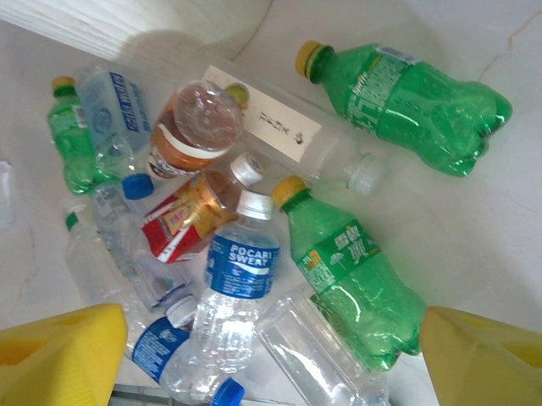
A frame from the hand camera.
the green bottle at 390,93 long side = 158 mm
the blue label at 240,268 or the blue cap at 138,186 in front = the blue label
the blue label at 240,268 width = 57 mm
